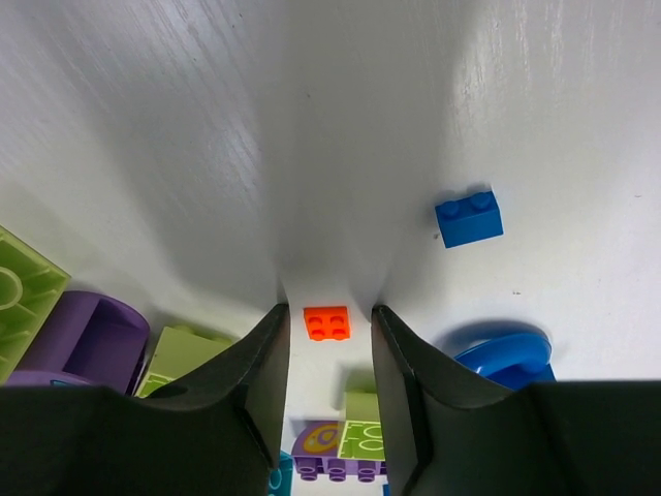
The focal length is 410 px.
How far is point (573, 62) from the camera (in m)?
0.082
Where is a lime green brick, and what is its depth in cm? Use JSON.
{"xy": [33, 283], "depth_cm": 12.9}
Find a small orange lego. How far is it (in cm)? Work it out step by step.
Pixel: (326, 322)
Edges: (306, 324), (348, 322)
Size in the image = √((348 - 306)² + (324 - 322)²) = 42 px
True size ≈ 1.6 cm
Distance = focal length · true size / size in the image = 410 · 1.6 / 42 = 15.6 cm
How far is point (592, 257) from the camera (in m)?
0.123
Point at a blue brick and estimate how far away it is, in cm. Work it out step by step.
Pixel: (469, 219)
Edges: (439, 226), (499, 211)
Size in the image = √((499 - 439)² + (226 - 211)²) = 62 px
True size ≈ 1.6 cm
Distance = focal length · true size / size in the image = 410 · 1.6 / 62 = 10.6 cm
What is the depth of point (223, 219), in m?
0.116
